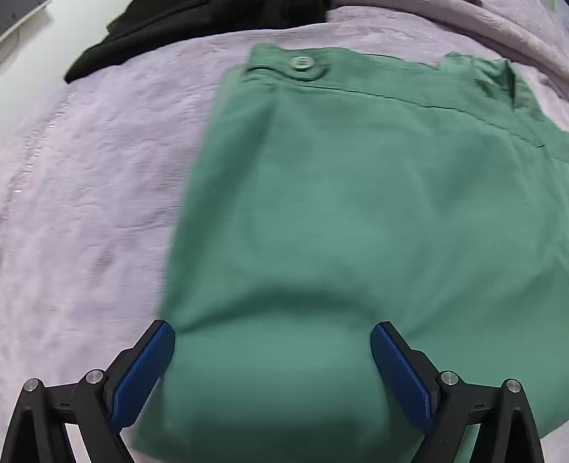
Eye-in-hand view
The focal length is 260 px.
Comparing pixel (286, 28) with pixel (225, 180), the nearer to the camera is pixel (225, 180).
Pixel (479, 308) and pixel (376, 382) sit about 2.6 inches from each other.
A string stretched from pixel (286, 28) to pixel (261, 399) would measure 12.7 inches.
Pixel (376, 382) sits 3.6 inches from the camera.
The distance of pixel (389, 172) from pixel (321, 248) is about 2.4 inches.
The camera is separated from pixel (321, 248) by 4.4 inches.
